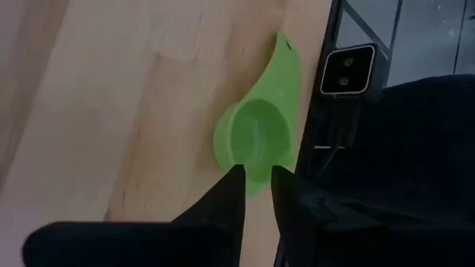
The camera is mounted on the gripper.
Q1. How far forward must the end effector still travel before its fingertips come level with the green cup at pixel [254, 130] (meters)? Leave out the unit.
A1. 0.067

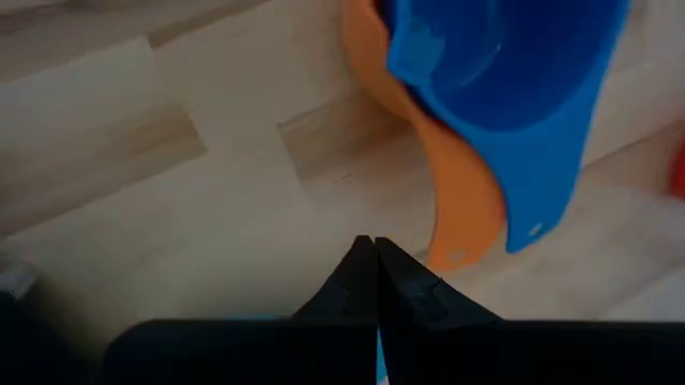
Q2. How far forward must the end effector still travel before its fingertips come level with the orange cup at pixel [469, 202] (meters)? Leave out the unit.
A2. 0.019

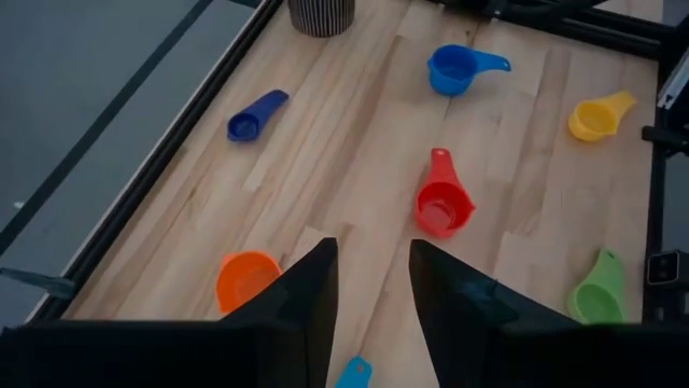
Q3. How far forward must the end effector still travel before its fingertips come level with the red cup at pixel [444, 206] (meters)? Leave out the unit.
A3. 0.380

